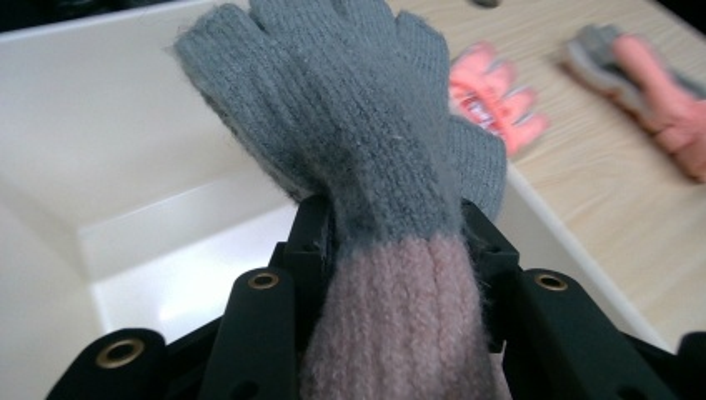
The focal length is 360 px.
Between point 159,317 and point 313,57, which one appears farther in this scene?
point 159,317

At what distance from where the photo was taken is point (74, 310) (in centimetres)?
21.8

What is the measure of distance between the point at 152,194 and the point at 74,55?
0.119m

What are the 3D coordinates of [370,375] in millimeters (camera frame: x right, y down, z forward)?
(3, 32, 65)

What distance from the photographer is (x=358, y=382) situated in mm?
65

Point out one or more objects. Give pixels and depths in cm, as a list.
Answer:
- glove (358,140): 8.6 cm

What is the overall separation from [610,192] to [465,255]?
13.58 inches

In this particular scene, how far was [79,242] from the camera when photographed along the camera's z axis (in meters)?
0.254

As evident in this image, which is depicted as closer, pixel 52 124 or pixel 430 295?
pixel 430 295

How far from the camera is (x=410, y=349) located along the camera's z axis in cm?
6.6

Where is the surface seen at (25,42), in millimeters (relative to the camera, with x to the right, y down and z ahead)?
(-140, -67, 154)

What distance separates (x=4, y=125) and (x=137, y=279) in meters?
0.120

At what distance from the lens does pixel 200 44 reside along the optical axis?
100mm

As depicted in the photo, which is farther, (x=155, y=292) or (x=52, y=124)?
(x=155, y=292)

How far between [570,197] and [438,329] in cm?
32.4

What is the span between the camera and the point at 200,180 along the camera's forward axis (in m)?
0.278

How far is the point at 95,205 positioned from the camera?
249mm

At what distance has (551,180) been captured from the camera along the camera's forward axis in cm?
34.0
